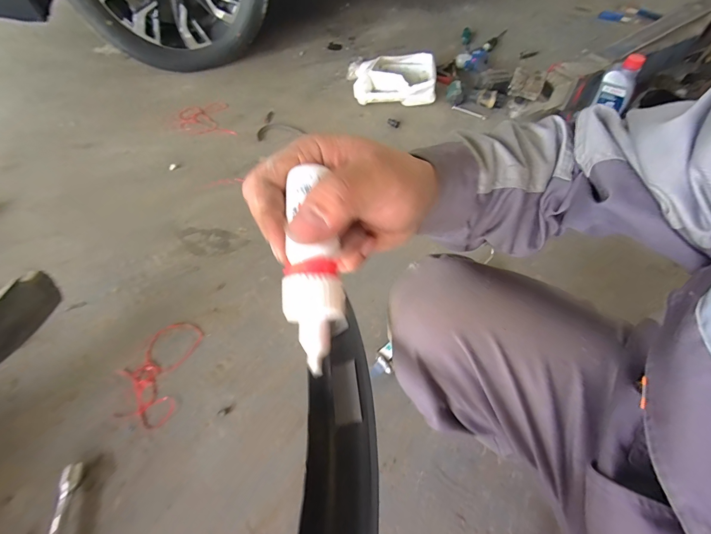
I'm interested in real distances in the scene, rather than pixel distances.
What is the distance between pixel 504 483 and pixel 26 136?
172.2cm

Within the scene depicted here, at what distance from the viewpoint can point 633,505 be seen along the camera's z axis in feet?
0.738

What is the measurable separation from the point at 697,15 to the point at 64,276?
2119 millimetres

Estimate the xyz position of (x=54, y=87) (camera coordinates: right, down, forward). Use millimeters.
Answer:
(-1249, -744, 1368)

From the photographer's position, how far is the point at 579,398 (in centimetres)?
30.4

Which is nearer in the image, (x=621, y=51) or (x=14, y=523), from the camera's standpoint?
(x=14, y=523)

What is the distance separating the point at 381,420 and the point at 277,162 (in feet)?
1.884

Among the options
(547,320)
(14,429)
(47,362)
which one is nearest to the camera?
(547,320)

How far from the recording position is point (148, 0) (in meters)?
1.151

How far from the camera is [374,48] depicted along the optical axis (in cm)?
153.4

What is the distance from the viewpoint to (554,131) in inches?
11.42

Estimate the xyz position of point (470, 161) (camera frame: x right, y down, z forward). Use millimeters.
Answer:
(83, -76, 238)

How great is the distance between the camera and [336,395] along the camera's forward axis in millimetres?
288

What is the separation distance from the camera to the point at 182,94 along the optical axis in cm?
126.5

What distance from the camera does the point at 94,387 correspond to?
2.212ft

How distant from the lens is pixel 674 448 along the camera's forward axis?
0.179 m

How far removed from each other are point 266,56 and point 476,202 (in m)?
1.509

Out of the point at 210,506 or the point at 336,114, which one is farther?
the point at 336,114

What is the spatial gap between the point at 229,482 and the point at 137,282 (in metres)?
0.517

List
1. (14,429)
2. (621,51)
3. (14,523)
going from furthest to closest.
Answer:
(621,51), (14,429), (14,523)

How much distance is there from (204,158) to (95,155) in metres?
0.352

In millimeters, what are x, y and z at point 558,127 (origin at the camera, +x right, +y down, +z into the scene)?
(180, -123, 292)

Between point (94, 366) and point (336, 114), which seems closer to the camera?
point (94, 366)
